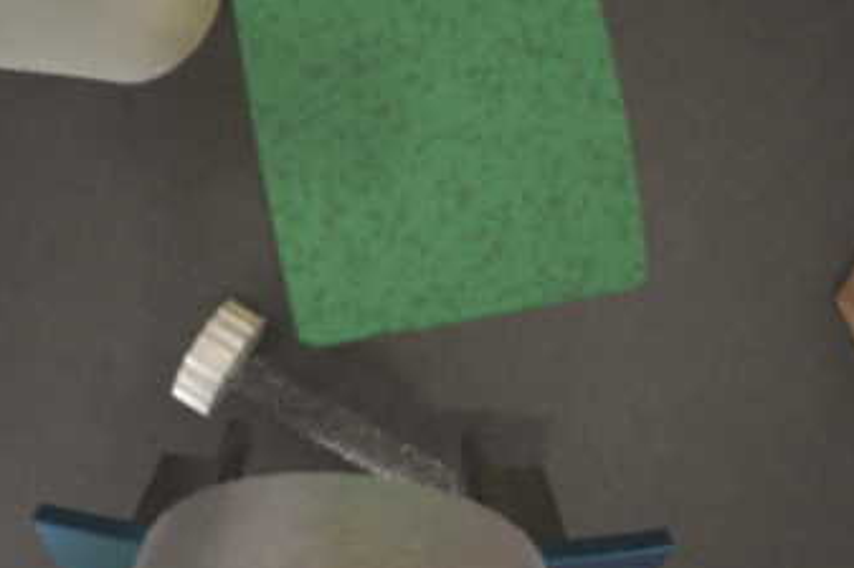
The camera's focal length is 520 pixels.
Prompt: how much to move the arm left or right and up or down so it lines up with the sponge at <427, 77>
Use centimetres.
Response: 2cm to the right and 9cm up

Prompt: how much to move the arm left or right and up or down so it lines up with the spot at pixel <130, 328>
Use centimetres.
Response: 7cm to the left and 2cm up

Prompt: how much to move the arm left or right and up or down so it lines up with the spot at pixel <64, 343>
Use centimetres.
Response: 9cm to the left and 2cm up

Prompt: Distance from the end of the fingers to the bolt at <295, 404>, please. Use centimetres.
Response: 2cm

